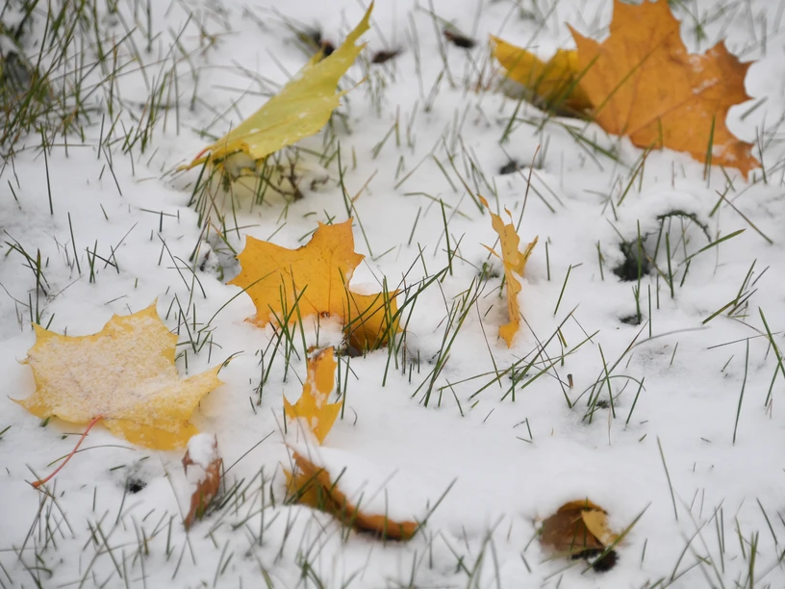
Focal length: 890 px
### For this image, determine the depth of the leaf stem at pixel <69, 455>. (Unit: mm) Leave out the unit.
472

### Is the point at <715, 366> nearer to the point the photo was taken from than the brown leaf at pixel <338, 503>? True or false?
False

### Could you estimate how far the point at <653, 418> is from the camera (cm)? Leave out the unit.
51.9

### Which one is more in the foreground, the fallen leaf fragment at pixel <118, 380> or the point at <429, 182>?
fallen leaf fragment at pixel <118, 380>

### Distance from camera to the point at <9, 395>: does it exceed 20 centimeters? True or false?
True

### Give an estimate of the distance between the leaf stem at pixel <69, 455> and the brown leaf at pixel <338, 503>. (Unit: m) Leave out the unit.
0.146

